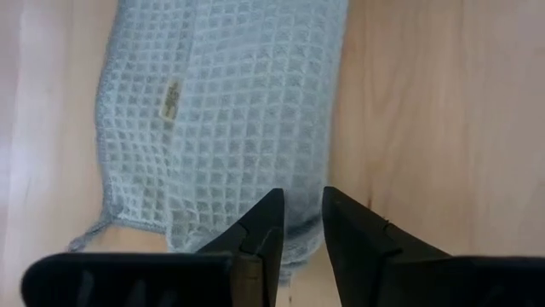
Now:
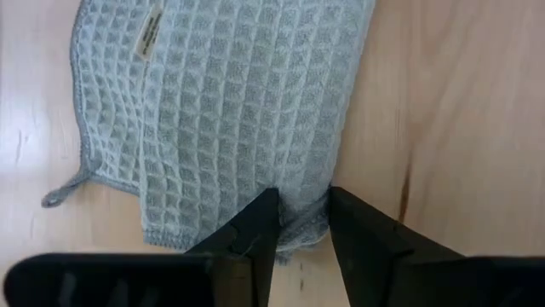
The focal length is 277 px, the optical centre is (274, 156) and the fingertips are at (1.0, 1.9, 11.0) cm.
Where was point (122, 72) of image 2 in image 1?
[143, 127]
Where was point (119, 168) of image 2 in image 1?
[142, 209]
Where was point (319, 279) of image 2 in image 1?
[304, 292]
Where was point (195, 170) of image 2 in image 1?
[208, 202]
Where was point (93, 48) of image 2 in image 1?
[116, 109]
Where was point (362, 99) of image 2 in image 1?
[334, 149]
